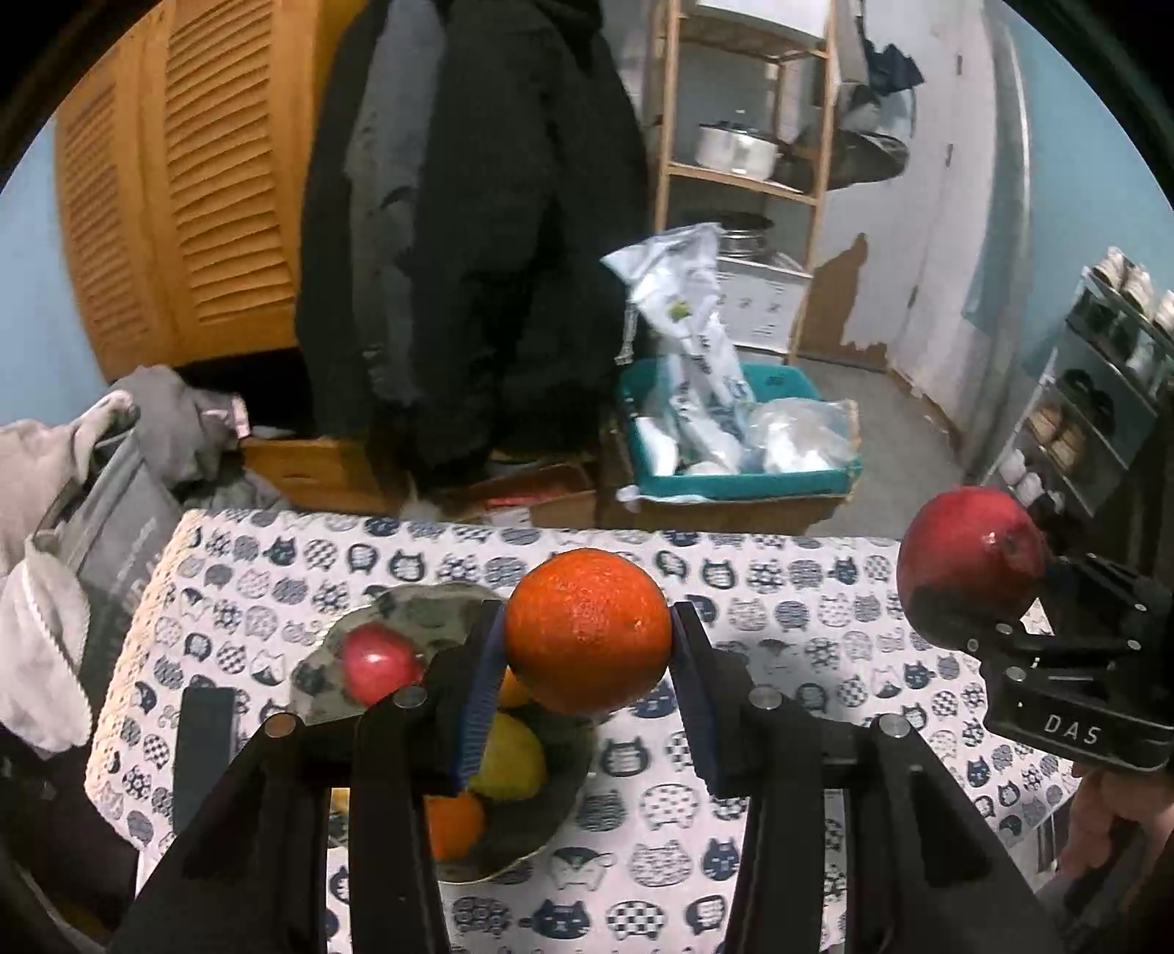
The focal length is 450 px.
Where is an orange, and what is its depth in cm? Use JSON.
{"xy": [588, 624], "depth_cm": 9.8}
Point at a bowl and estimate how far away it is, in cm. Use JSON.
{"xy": [434, 617], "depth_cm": 38.3}
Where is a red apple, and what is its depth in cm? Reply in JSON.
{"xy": [381, 660], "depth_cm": 29.1}
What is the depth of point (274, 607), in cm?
36.8
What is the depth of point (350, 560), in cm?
40.7
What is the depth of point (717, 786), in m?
0.060
